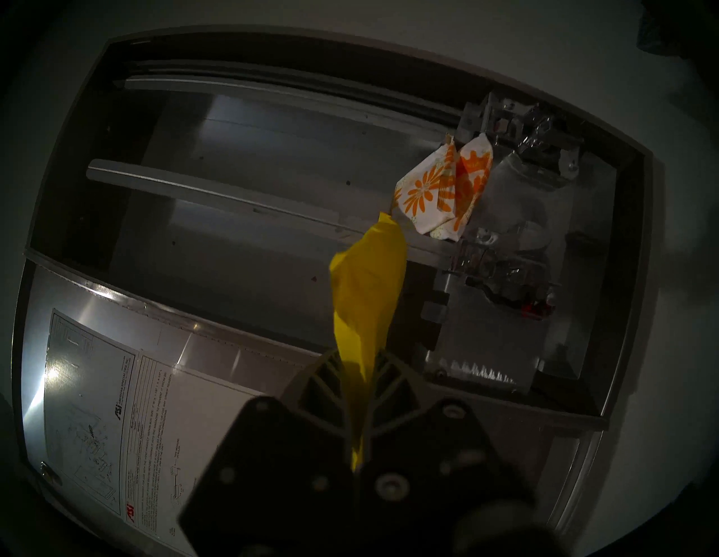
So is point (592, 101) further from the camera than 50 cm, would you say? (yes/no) No
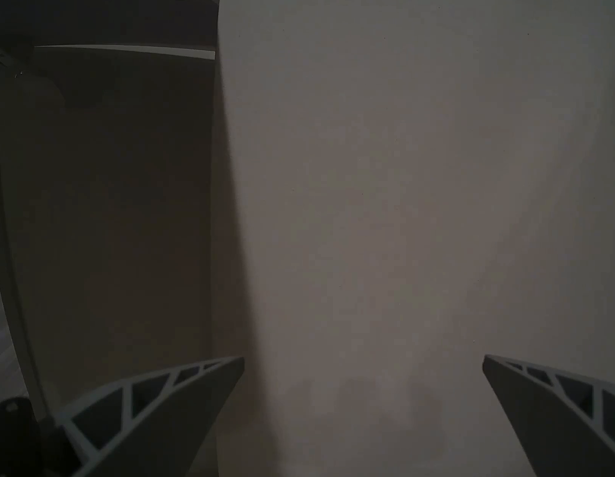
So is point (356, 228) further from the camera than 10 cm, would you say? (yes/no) Yes
